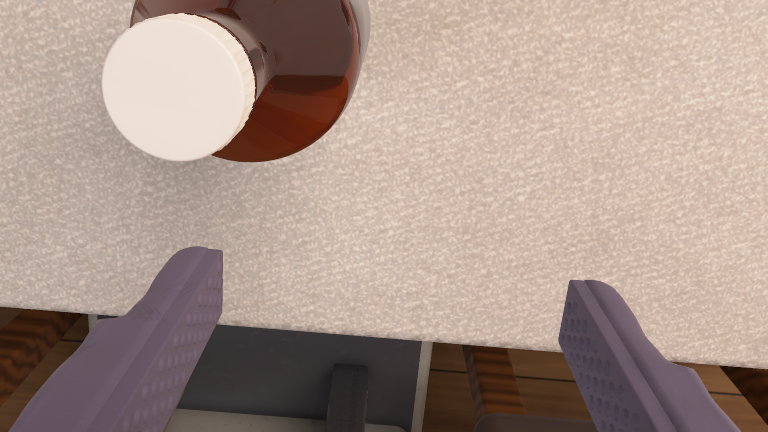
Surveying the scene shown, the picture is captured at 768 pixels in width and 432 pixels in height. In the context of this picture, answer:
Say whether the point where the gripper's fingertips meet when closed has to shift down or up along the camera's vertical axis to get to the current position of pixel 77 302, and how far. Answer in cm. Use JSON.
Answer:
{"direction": "down", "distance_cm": 4.6}

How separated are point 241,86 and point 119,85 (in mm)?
35

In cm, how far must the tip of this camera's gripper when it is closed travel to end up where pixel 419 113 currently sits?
32.2

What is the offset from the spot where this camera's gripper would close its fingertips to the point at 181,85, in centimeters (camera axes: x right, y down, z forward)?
(-6.1, -5.7, 3.4)

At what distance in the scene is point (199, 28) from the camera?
0.197 metres

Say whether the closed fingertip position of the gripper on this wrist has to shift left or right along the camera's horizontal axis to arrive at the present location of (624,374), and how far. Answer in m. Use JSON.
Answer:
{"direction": "right", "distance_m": 0.041}

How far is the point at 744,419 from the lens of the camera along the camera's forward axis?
1.439 m

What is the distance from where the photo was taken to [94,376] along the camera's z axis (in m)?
0.109

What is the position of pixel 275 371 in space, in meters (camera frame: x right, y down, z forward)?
(-0.178, 0.255, 1.151)

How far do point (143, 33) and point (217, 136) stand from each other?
0.035 meters

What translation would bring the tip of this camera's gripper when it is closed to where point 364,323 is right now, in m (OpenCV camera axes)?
(-0.017, 0.062, 0.362)

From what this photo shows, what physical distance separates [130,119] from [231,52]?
1.43 inches

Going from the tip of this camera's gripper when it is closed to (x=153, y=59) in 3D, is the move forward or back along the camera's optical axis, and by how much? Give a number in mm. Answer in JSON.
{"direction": "forward", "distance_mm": 32}

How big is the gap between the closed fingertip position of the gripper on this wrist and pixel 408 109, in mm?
321

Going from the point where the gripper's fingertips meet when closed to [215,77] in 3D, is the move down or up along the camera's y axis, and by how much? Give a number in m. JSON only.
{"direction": "up", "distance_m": 0.059}

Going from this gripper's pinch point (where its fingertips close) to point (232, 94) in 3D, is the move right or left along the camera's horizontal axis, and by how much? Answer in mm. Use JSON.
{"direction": "left", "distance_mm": 46}

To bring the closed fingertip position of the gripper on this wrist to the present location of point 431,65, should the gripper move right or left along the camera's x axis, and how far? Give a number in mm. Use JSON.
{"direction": "right", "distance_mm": 29}

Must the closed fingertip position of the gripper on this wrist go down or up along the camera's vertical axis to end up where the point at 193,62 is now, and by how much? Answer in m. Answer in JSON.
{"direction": "up", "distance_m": 0.063}

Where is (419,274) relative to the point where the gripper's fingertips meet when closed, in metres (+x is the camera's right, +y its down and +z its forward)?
(0.024, 0.024, 0.349)

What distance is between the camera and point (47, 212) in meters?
0.503
